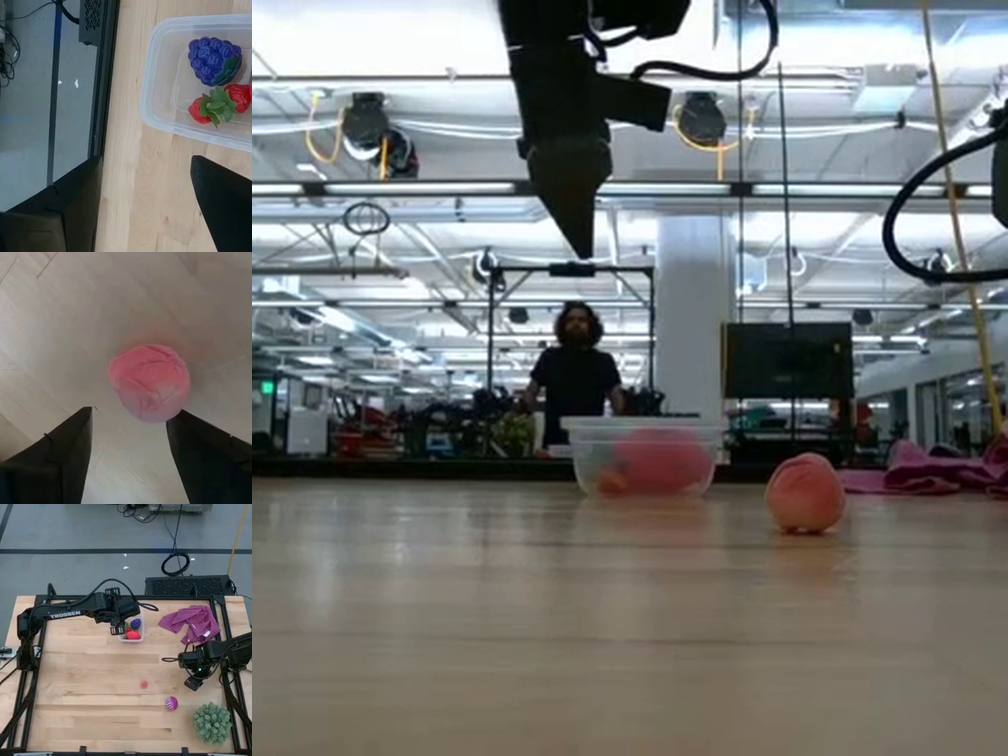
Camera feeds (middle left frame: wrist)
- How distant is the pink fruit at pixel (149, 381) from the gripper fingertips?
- 30 millimeters
